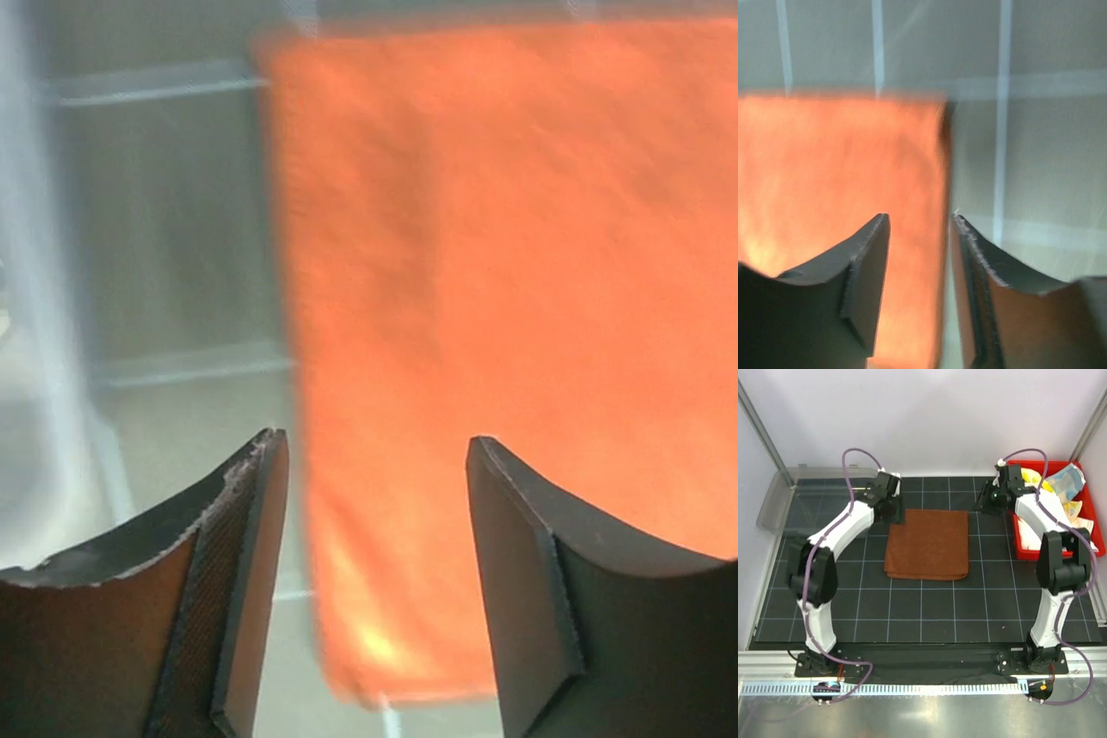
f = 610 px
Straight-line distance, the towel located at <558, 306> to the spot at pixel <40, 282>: 211 mm.
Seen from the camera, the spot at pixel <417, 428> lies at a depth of 264 mm.
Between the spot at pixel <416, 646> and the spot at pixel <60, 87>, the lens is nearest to the spot at pixel <60, 87>.
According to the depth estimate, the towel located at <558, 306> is 254 mm from the camera.
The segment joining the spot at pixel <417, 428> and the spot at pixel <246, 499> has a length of 164 mm.
